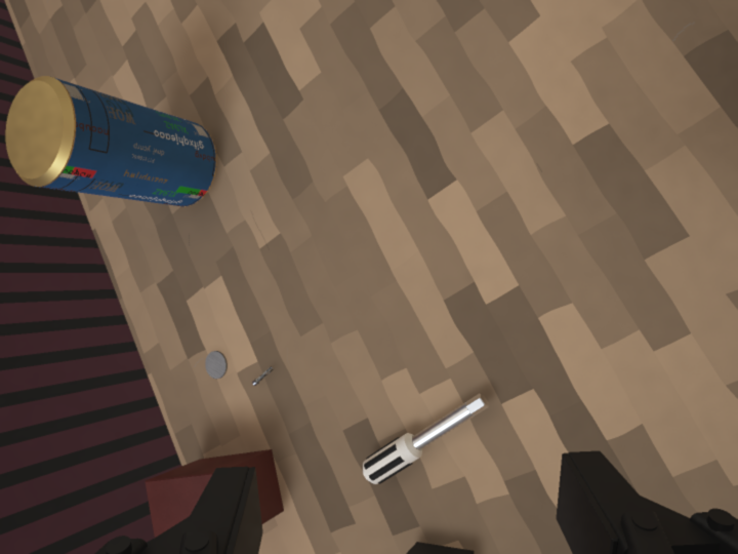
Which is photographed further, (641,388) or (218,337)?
(218,337)

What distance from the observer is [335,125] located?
1.219 ft

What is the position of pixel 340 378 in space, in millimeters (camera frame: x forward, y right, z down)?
(371, -19, 68)

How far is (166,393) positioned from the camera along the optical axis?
45.0 cm

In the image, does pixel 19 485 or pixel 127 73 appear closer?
pixel 127 73

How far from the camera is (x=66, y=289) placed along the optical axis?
79.6 centimetres

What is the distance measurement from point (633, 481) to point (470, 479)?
0.291ft

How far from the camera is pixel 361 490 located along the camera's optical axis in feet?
1.19

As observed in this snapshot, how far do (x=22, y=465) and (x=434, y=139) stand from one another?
0.61 m

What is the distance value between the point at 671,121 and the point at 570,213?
0.07 metres

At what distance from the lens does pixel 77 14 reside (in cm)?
50.2

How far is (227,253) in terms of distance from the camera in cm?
41.8

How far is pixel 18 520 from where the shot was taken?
0.60 m

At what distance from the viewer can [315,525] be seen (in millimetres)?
381

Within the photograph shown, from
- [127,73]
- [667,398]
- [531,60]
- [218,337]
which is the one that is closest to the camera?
[667,398]

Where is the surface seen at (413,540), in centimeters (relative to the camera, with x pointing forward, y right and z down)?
(34.6, 2.8, 16.5)

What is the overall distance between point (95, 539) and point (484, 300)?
591 mm
